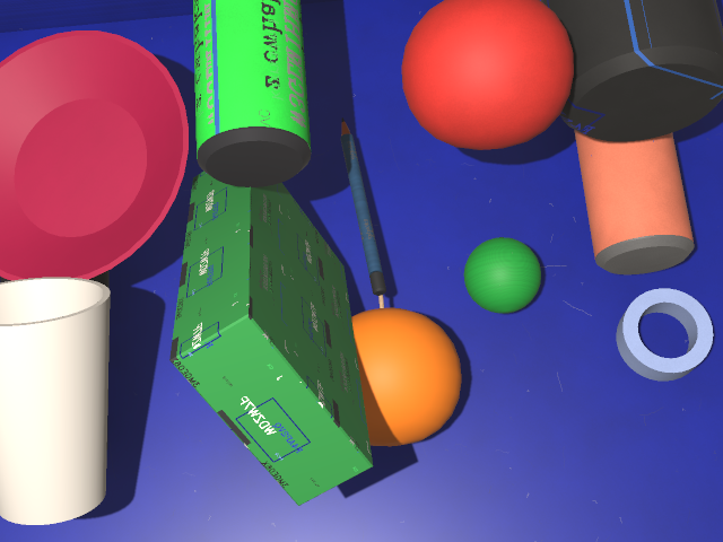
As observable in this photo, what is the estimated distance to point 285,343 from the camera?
42.8 centimetres

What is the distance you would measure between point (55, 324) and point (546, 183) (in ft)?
1.028

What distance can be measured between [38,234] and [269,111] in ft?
0.544

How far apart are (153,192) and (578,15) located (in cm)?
23.3

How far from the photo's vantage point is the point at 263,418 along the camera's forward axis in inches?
16.97

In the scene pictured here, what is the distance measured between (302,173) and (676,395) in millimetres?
253

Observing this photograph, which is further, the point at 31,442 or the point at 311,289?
the point at 311,289

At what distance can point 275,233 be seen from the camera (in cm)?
50.4

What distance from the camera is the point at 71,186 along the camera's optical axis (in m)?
0.563

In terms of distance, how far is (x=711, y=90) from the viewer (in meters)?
0.537

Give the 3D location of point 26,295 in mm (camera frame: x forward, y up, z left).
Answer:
(522, -12, 167)

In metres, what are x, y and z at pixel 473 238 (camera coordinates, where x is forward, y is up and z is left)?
(0.631, 0.019, -0.066)

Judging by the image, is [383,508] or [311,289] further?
[383,508]

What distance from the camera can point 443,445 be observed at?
23.25 inches

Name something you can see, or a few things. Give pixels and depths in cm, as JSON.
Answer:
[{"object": "ball", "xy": [502, 274], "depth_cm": 57.9}, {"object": "box", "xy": [271, 335], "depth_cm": 41.8}, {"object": "cup", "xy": [37, 392], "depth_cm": 46.7}]

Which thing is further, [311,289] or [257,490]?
[257,490]

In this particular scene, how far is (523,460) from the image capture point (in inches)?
23.09

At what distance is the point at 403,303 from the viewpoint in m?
0.619
